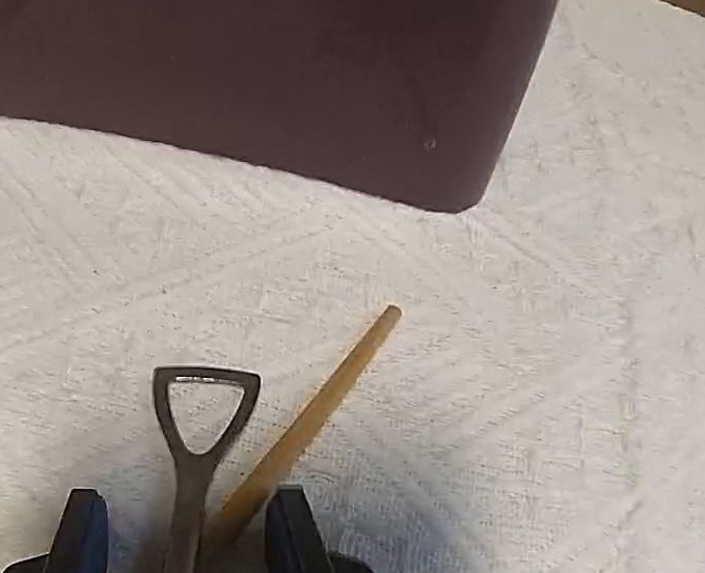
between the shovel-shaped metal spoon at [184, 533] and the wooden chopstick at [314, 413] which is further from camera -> the wooden chopstick
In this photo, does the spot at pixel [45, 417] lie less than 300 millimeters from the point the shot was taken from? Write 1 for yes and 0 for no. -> 1
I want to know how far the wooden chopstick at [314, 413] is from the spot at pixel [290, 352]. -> approx. 16 millimeters
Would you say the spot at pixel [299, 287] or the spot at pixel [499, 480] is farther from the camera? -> the spot at pixel [299, 287]
